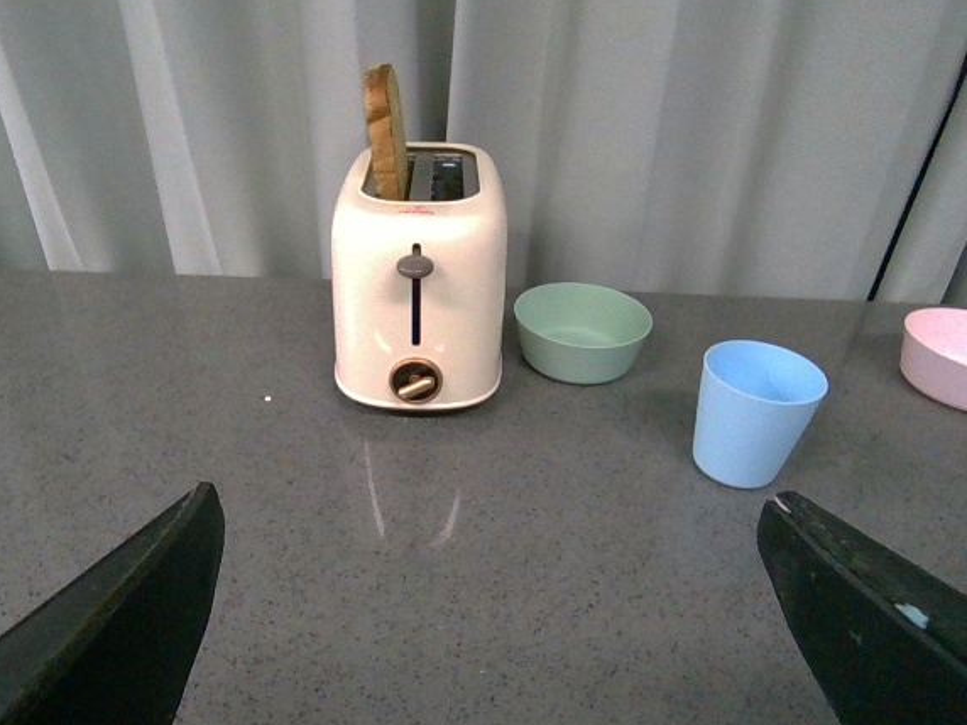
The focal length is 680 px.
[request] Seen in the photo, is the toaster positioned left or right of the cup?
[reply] left
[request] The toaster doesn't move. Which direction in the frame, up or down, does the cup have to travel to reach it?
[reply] up
